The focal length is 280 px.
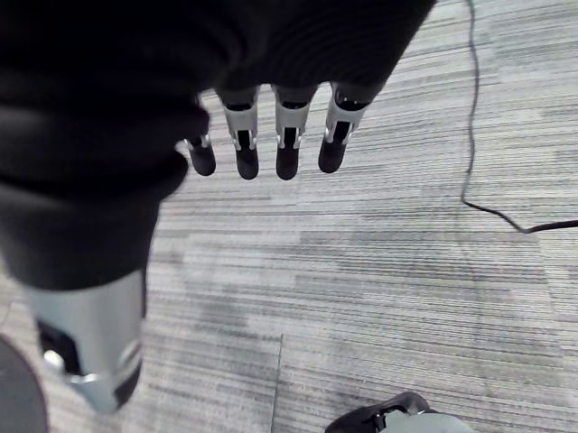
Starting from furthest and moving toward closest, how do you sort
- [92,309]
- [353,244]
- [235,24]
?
[353,244]
[92,309]
[235,24]

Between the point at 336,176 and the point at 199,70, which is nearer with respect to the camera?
the point at 199,70

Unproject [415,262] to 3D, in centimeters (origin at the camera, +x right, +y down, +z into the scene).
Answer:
(25.3, 5.8, 53.9)

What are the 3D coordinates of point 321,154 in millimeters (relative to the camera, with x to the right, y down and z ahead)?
(27, -53, 193)

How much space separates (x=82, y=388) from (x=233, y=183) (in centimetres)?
63.8

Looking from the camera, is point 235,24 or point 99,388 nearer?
point 235,24

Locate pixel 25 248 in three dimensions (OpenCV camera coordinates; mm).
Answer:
(-76, 5, 83)

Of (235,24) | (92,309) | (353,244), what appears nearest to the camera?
(235,24)

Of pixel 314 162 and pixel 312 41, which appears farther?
pixel 314 162

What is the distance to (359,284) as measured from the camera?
0.554 m

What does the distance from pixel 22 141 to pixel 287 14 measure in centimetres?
6.9

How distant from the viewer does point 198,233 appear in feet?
2.345

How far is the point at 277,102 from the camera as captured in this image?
147mm

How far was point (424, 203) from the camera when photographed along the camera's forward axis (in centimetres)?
57.5

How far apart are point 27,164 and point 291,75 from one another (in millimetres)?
74

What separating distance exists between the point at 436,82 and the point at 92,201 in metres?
0.797

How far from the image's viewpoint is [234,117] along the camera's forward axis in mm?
159

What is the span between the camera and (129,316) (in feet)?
0.391

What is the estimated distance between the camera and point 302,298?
0.576 meters

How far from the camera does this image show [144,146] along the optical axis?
66 mm

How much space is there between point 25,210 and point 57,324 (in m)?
0.053

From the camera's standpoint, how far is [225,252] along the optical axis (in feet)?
2.197

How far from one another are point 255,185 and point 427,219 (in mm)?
401
